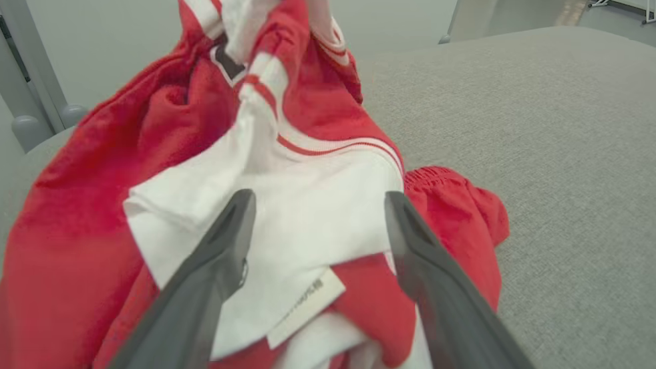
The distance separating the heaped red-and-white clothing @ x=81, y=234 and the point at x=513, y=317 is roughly 20.3cm.
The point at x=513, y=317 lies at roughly 16.3cm from the camera.
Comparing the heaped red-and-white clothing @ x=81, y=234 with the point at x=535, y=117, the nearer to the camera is the heaped red-and-white clothing @ x=81, y=234.
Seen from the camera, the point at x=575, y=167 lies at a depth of 26.9cm.
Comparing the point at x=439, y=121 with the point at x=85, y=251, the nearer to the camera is the point at x=85, y=251.
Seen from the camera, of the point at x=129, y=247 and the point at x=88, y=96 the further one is the point at x=88, y=96.
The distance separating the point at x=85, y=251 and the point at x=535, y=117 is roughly 37.8cm.
